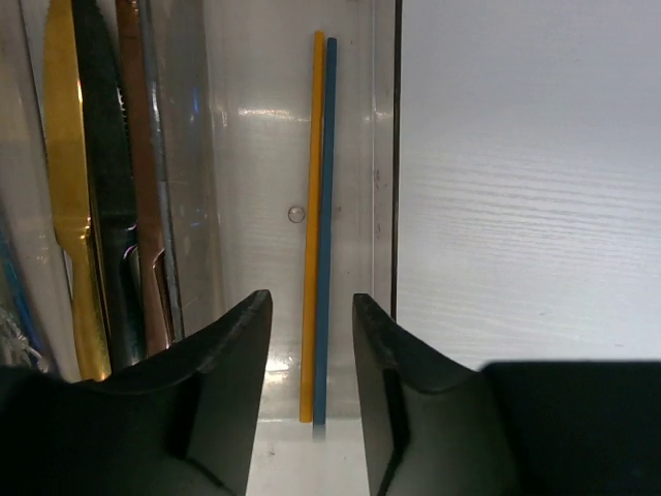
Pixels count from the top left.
Is pulling the gold knife @ (63, 97) to the right in the photo a way to move it away from the dark blue stick @ (332, 49)?
=> No.
Pulling a string tight with the gold knife @ (63, 97) as the anchor and the dark blue stick @ (332, 49) as the far end, which way does it stretch in the image, left or right?
=> Right.
